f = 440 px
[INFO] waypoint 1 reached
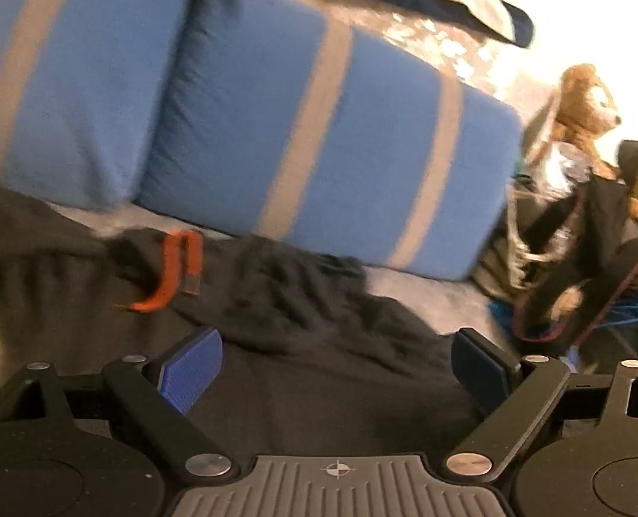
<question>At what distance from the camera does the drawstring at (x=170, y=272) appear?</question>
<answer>38.4 cm.</answer>
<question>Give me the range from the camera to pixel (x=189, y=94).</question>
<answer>45.7 cm.</answer>
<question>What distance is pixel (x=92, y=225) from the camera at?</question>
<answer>44.2 cm.</answer>
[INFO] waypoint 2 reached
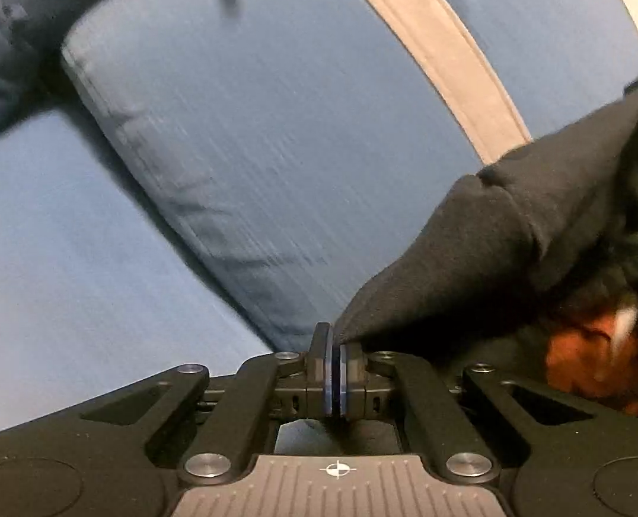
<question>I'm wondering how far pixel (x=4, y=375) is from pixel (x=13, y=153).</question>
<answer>13.1 cm.</answer>
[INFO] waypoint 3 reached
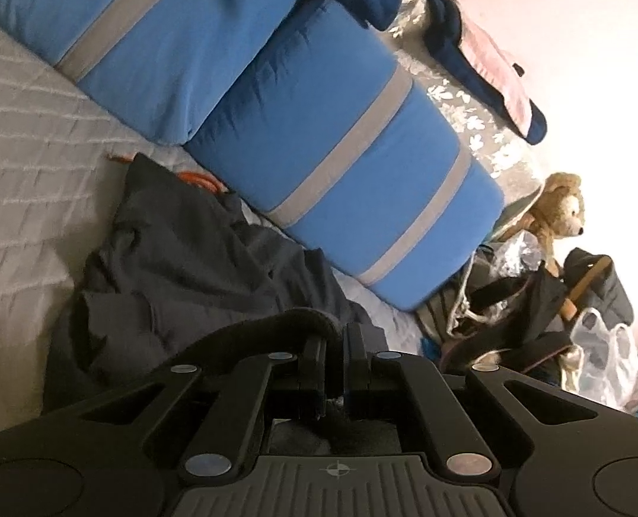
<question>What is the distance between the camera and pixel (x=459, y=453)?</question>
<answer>6.2 cm.</answer>
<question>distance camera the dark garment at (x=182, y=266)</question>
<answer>37.5 cm.</answer>
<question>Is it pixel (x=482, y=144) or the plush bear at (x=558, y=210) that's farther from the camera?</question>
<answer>The plush bear at (x=558, y=210).</answer>
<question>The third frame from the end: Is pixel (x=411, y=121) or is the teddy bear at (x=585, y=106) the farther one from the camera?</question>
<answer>The teddy bear at (x=585, y=106).</answer>
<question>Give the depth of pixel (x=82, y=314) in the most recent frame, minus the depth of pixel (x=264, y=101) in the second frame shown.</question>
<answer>6.5 cm.</answer>
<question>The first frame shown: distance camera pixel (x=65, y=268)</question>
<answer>33.7 cm.</answer>
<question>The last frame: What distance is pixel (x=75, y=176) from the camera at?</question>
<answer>37.9 cm.</answer>
